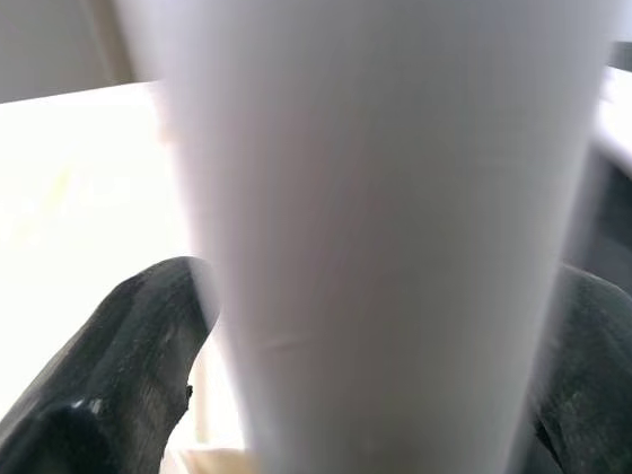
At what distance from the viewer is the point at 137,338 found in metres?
0.066

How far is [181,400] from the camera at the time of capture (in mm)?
76

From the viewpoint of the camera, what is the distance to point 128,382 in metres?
0.062

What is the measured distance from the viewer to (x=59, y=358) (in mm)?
62

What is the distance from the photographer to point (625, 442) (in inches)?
2.42

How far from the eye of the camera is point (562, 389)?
0.225 ft

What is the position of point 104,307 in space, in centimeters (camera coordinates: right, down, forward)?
(-3.3, 1.1, 7.0)

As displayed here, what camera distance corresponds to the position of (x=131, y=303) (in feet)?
0.226

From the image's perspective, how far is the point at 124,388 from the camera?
0.061 meters

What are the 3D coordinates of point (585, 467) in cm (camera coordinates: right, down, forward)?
(3.9, 3.4, 6.8)

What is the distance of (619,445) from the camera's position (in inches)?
2.45

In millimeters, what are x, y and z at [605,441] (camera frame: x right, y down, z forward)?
(40, 28, 63)
